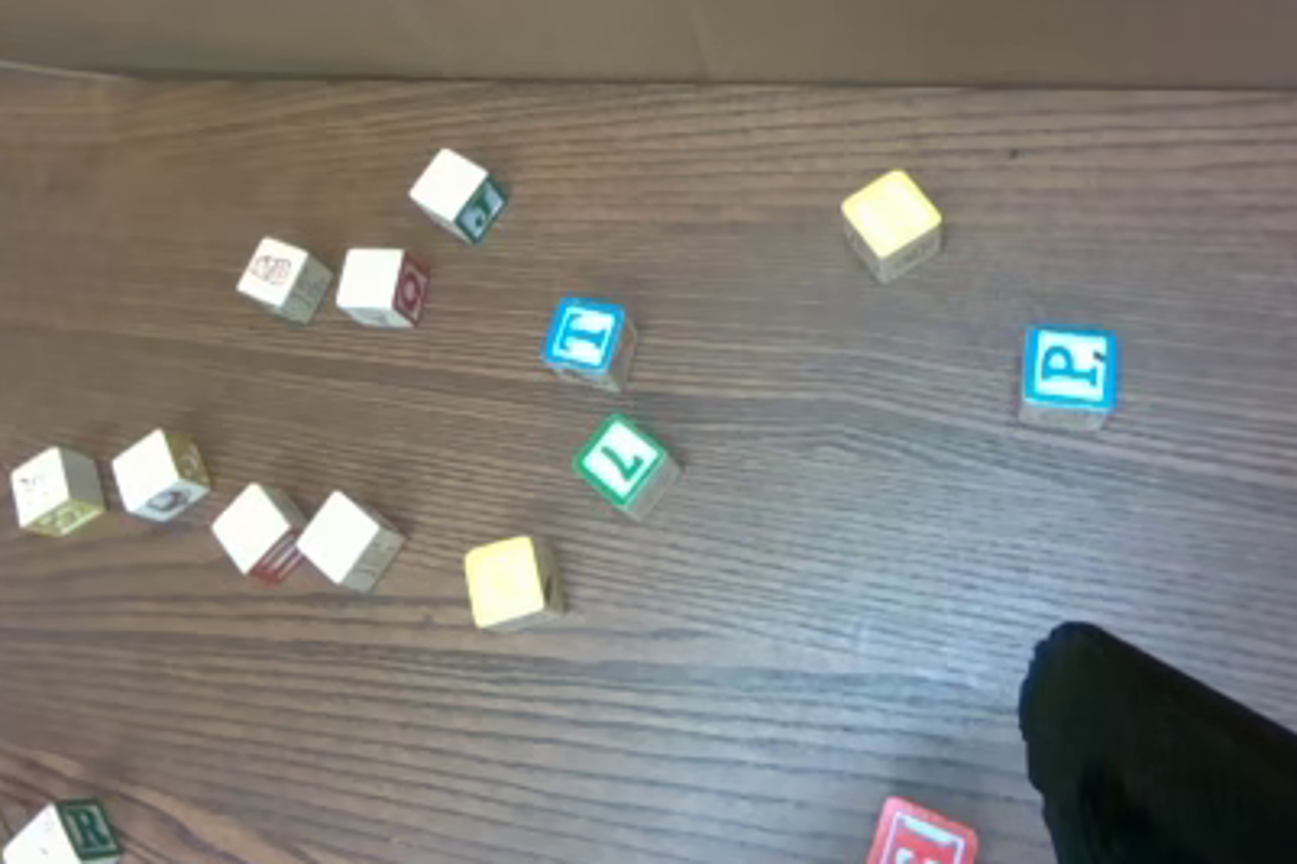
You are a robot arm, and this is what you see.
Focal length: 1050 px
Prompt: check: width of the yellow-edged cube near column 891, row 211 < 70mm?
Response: yes

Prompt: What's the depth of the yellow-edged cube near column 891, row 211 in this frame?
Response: about 430mm

